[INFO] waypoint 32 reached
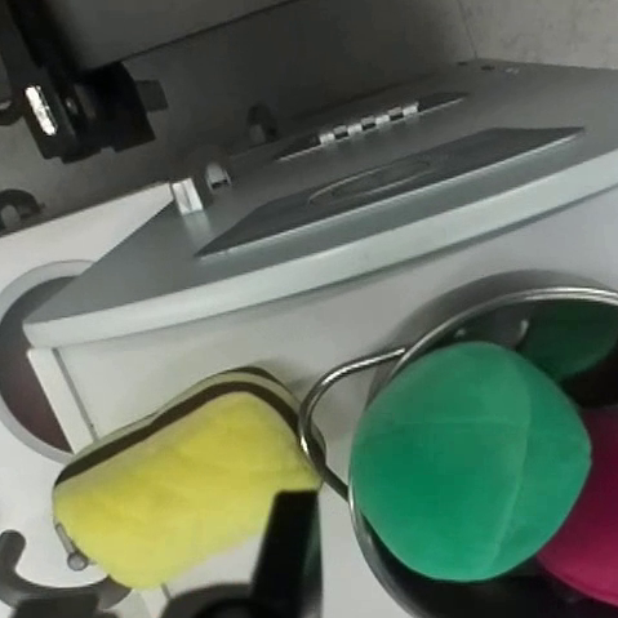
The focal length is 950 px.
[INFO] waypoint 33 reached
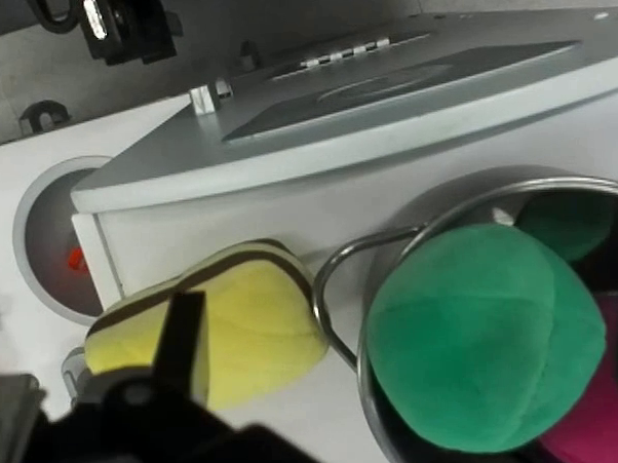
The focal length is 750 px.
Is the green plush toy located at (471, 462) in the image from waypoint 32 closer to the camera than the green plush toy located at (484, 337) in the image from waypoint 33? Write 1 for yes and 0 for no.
0
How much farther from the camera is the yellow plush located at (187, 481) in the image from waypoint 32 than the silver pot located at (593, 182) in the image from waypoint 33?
0.061 m.
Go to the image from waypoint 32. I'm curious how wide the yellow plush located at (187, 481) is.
0.049 m.
